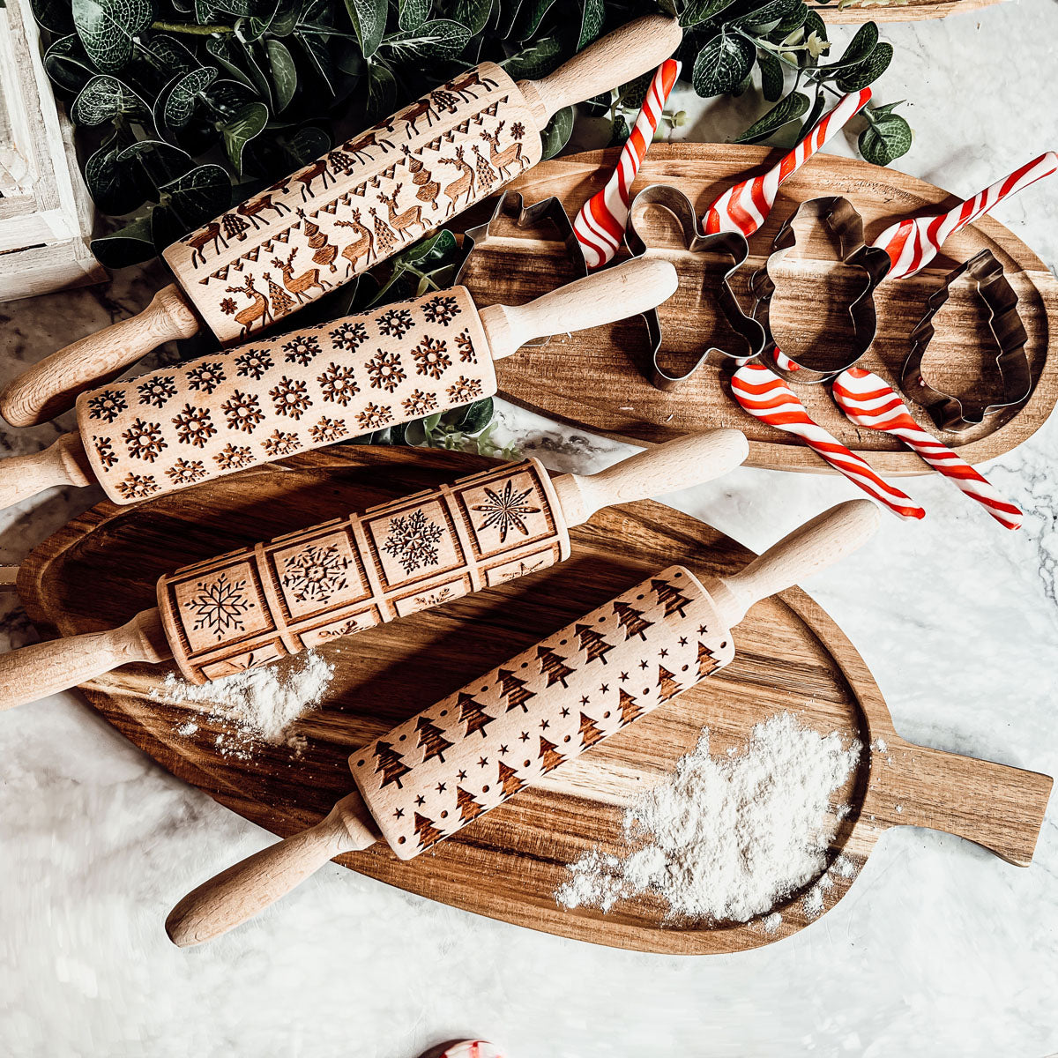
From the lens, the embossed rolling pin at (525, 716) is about 44 centimetres away.
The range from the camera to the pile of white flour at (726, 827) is 48 centimetres.
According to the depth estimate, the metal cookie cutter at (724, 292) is 49 centimetres from the camera.
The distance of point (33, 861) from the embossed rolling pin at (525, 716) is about 25 centimetres.
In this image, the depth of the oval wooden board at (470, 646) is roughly 48 centimetres.
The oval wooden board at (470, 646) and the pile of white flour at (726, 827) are 14 centimetres apart.
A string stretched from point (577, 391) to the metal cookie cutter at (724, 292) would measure 8 centimetres.
